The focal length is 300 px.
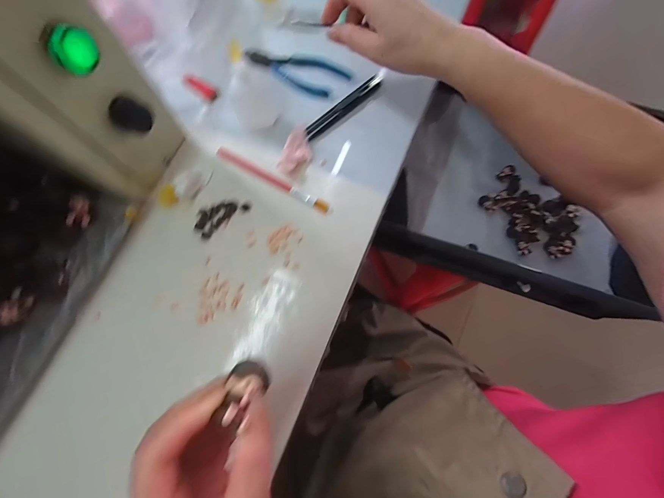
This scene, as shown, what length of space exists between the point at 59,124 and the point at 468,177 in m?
0.66

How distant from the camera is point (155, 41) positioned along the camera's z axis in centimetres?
31.3

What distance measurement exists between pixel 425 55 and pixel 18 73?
11.78 inches

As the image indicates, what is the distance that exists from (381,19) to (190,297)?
0.32m

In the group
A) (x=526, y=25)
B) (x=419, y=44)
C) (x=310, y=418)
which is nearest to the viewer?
(x=419, y=44)

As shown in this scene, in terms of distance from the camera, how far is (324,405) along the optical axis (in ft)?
1.28

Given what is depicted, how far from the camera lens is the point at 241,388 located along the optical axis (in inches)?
6.83

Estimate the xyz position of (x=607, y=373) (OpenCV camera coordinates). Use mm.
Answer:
(774, 351, 835)

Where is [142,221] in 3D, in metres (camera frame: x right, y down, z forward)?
(-0.201, -0.029, 0.315)

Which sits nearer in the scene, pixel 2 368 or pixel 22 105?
pixel 22 105

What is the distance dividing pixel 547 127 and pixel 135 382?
42.0 centimetres

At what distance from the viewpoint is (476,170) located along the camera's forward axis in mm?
642

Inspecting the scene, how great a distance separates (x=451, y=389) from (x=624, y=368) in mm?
876

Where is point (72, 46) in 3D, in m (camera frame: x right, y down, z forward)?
(-0.174, -0.136, 0.199)

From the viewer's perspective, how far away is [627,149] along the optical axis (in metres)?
0.22

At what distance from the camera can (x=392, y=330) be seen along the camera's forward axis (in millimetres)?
458

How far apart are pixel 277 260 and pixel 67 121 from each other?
0.654 feet

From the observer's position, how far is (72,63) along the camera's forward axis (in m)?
0.20

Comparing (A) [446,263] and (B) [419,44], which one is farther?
(A) [446,263]

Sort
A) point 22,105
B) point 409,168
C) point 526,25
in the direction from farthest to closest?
point 526,25 > point 409,168 > point 22,105

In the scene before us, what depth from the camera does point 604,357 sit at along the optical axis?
81.7cm

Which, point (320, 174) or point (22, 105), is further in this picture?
point (320, 174)

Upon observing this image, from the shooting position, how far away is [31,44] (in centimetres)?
19.2
